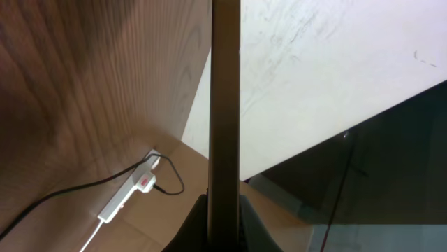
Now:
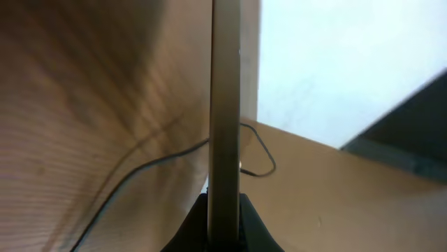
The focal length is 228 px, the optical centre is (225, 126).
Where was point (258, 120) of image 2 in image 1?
[182, 140]
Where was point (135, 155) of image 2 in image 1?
[71, 169]
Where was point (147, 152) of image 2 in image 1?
[80, 167]
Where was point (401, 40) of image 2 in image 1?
[291, 119]
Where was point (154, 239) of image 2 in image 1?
[56, 241]
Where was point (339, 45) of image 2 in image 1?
[254, 108]
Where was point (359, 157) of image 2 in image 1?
[256, 191]
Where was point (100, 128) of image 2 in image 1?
[56, 150]
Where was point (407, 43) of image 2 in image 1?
[294, 122]
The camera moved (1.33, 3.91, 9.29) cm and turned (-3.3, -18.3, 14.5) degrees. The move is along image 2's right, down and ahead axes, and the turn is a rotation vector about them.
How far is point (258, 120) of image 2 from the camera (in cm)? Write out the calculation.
In image 1: (182, 140)
Lens distortion: small
With the camera's turn undone = (182, 140) rotated by (3.3, 18.3, -14.5) degrees = (258, 128)
Disparity in y = 128 - 120 = 8 px, too small to triangulate
Estimated depth ≈ 101.0 cm
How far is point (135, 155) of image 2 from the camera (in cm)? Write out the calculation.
In image 1: (71, 169)
Lens distortion: small
With the camera's turn undone = (71, 169) rotated by (3.3, 18.3, -14.5) degrees = (172, 174)
Disparity in x = 172 - 135 = 37 px
Pixels from centre = 172 - 225 = -53 px
Depth = (focal length * move right - pixels from centre * move ahead) / disparity = (228 * 1.33 - (-53) * 9.29) / 37 = (303.24 - (-492.37)) / 37 = 795.61 / 37 = 21.5 cm
